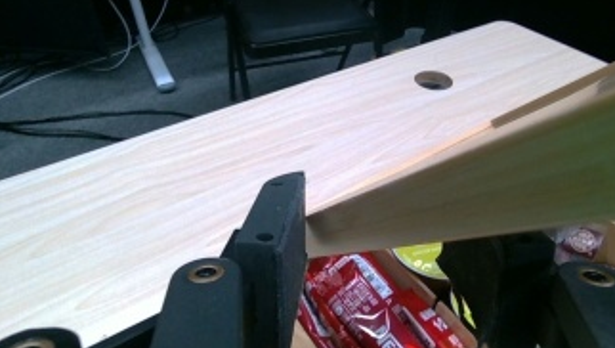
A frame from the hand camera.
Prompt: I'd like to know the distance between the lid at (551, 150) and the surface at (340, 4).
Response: 133.1 cm.

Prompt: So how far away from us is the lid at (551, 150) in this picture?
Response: 4.5 cm.

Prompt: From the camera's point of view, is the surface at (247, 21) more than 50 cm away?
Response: Yes.

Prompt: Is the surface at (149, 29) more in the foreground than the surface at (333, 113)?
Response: No.

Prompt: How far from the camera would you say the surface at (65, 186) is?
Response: 40.0 cm.

